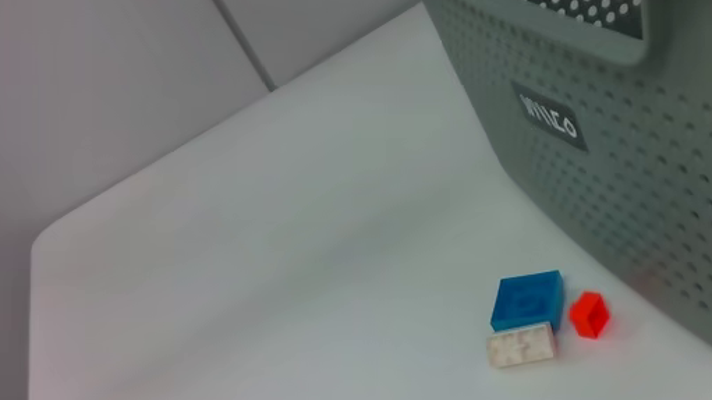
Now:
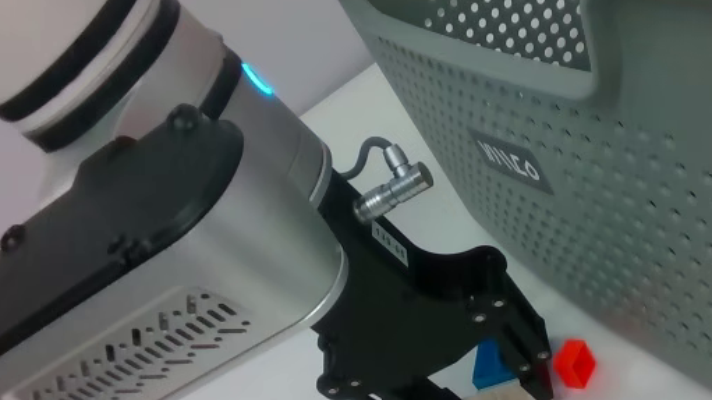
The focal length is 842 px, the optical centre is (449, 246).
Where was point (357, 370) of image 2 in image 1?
moved
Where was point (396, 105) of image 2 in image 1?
[434, 49]
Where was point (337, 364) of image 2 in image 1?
moved
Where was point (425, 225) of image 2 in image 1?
[455, 170]
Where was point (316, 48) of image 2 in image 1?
out of view
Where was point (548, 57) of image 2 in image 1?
[591, 16]
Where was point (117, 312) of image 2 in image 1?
moved
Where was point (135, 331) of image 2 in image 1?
moved
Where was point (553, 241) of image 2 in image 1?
[582, 197]
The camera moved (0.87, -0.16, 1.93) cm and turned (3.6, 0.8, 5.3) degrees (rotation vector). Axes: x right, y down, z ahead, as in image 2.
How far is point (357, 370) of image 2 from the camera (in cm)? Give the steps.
In image 1: it moved, so can't triangulate
Depth by eye: about 31.0 cm
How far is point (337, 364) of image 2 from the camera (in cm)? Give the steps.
In image 1: it moved, so can't triangulate
Depth by eye: about 30.6 cm
